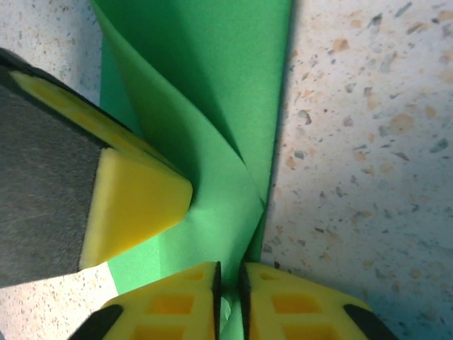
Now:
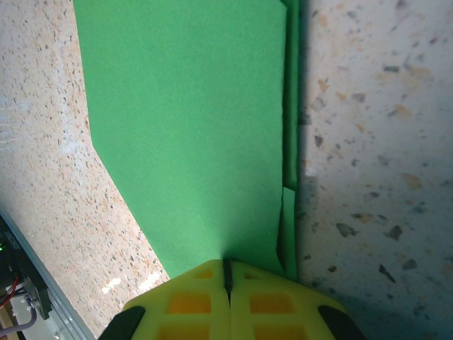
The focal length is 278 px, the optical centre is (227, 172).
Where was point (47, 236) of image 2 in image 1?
[16, 305]
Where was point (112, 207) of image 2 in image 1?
[100, 286]
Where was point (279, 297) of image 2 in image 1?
on the gripper
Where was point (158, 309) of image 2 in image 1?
on the gripper
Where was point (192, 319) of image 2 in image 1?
on the gripper
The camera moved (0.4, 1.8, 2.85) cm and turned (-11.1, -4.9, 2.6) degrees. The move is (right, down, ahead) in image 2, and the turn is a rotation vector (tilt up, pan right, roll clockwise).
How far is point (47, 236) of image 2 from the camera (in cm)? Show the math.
In image 1: (16, 305)
Lens distortion: small
With the camera's turn undone = (16, 305) rotated by (11.1, 4.9, -2.6) degrees = (68, 246)
Shift in x = 68 − 47 = 21 px
Pixels from centre = 68 − 227 = -159 px
Depth = (focal length × move right − pixels from centre × move ahead) ÷ shift = (278 × 0.4 − (-159) × 2.85) ÷ 21 = (111.2 − (-453.15)) ÷ 21 = 564.35 ÷ 21 = 26.9 cm
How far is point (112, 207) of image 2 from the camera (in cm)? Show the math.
In image 1: (100, 286)
Lens distortion: small
With the camera's turn undone = (100, 286) rotated by (11.1, 4.9, -2.6) degrees = (138, 229)
Shift in x = 138 − 112 = 26 px
Pixels from centre = 138 − 227 = -89 px
Depth = (focal length × move right − pixels from centre × move ahead) ÷ shift = (278 × 0.4 − (-89) × 2.85) ÷ 26 = (111.2 − (-253.65)) ÷ 26 = 364.85 ÷ 26 = 14.0 cm
